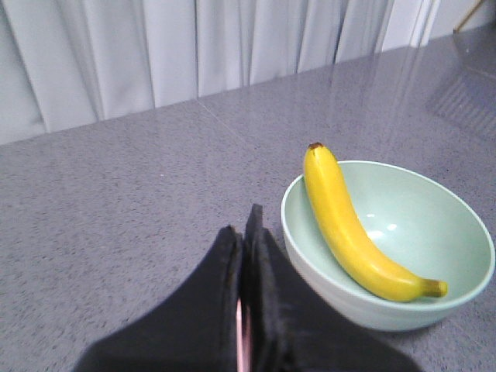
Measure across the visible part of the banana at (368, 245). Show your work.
Actual size ≈ 15.8 cm
Opposite edges: (303, 172), (414, 297)
Size in pixels = √((414 − 303)² + (297 − 172)²) = 167 px
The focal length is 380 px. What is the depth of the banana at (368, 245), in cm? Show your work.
Depth = focal length × actual size / size in pixels = 380 × 15.8 / 167 = 36.0 cm
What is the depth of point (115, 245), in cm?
45.5
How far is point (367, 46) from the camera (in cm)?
99.7
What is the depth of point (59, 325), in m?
0.370
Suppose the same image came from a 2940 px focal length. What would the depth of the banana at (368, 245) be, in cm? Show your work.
Depth = focal length × actual size / size in pixels = 2940 × 15.8 / 167 = 278.2 cm
